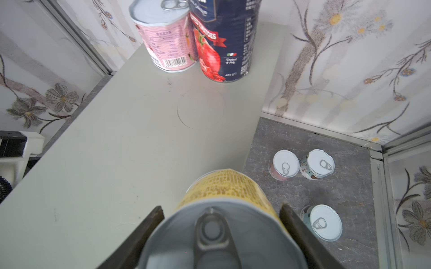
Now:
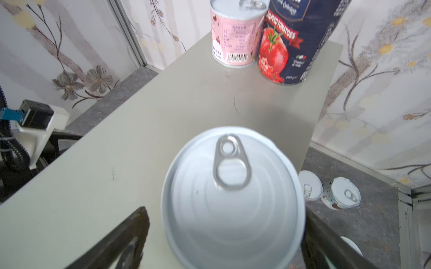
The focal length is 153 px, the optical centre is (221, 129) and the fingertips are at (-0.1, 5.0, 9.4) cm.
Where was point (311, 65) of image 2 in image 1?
[247, 59]
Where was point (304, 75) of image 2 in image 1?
[245, 69]
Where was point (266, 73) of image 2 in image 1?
[207, 73]
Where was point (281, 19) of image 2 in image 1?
[199, 20]
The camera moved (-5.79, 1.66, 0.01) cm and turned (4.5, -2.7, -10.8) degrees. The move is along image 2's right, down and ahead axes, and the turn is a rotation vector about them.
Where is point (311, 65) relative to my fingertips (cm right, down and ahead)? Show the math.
In image 1: (247, 59)
Lens distortion: small
Without the rotation = (247, 59) rotated by (-4.5, 2.7, 10.8) degrees = (265, 79)
Parallax in x = 265 - 311 = -46 px
Pixels from centre = 265 - 221 = 44 px
Depth = (focal length * move right - pixels from centre * move ahead) / parallax = (153 * (-5.79) - 44 * 0.01) / (-46) = (-885.87 - 0.44) / (-46) = -886.31 / (-46) = 19.3 cm
Right of the camera ~ 11.4 cm
Down from the camera ~ -7.5 cm
Offset = (right, down, depth) - fingertips = (11.4, -7.5, 19.3) - (-0.1, 5.0, 9.4) = (11.5, -12.5, 9.9) cm
Between the fingers? no
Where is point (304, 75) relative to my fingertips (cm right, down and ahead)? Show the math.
In image 1: (245, 69)
Lens distortion: small
Without the rotation = (245, 69) rotated by (-4.5, 2.7, 10.8) degrees = (261, 88)
Parallax in x = 261 - 304 = -43 px
Pixels from centre = 261 - 221 = 40 px
Depth = (focal length * move right - pixels from centre * move ahead) / parallax = (153 * (-5.79) - 40 * 0.01) / (-43) = (-885.87 - 0.4) / (-43) = -886.27 / (-43) = 20.6 cm
Right of the camera ~ 11.3 cm
Down from the camera ~ -6.8 cm
Offset = (right, down, depth) - fingertips = (11.3, -6.8, 20.6) - (-0.1, 5.0, 9.4) = (11.4, -11.8, 11.2) cm
Between the fingers? no
